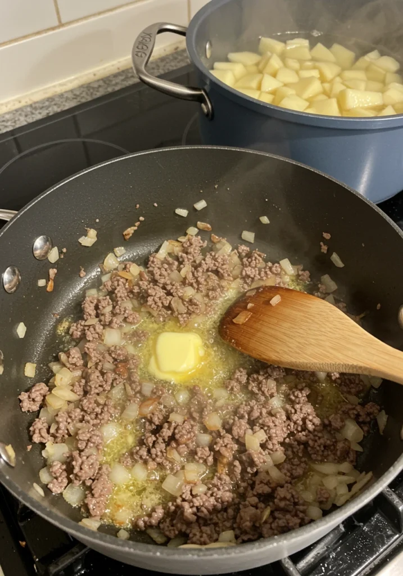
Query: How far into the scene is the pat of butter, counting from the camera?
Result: 495 millimeters.
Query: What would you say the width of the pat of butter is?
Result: roughly 35 millimeters
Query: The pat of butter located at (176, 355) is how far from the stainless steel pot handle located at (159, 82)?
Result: 195 millimeters or so.
